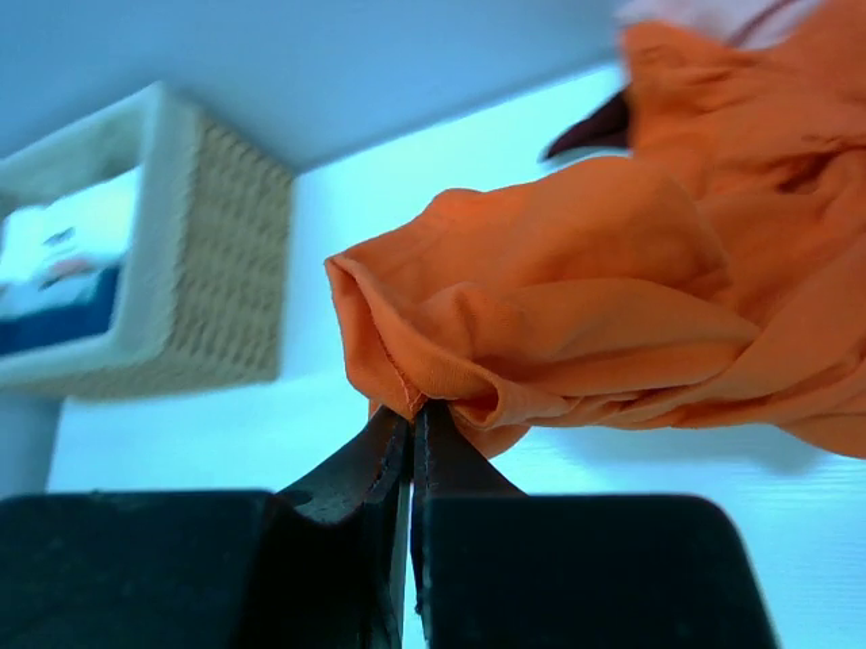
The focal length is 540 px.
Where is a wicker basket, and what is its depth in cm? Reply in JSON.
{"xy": [196, 325], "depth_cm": 48.3}
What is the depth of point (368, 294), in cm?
13.6
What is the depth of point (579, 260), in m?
0.17
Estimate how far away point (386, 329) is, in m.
0.13
